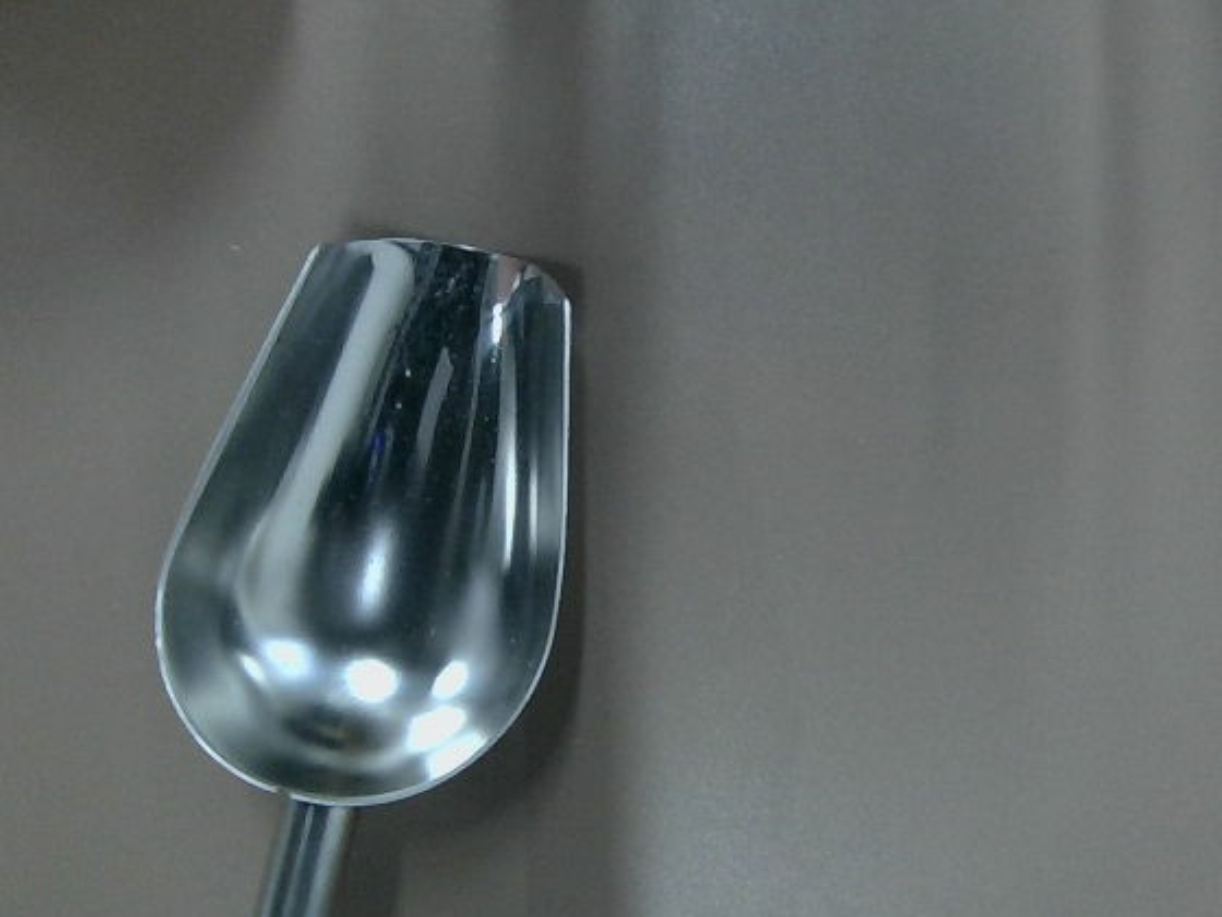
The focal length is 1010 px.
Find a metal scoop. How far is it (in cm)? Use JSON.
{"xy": [358, 549], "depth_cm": 24.7}
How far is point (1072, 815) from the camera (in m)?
0.280
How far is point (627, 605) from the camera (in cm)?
28.0
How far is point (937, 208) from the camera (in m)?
0.274
